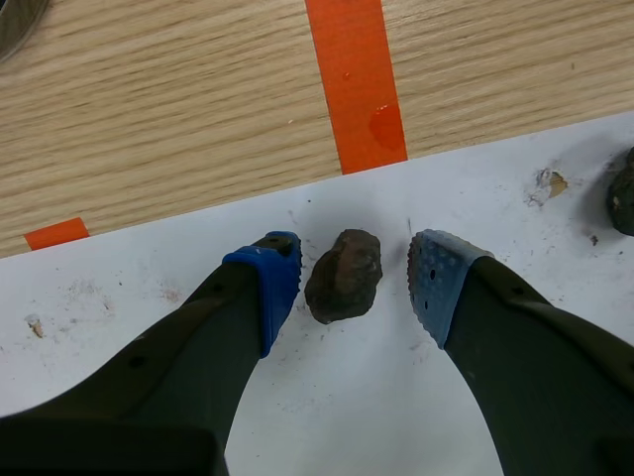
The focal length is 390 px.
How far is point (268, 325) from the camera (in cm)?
11.7
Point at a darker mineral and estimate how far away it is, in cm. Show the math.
Pixel: (340, 292)
Edges: (327, 323), (365, 232)
Apparent size = sqrt((365 - 327)**2 + (323 - 232)**2) = 99 px
Actual size ~ 3.1 cm
Distance from the camera = focal length * actual size / apparent size = 390 * 3.1 / 99 = 12.2 cm
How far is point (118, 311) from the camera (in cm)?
12.9
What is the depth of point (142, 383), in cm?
6.7
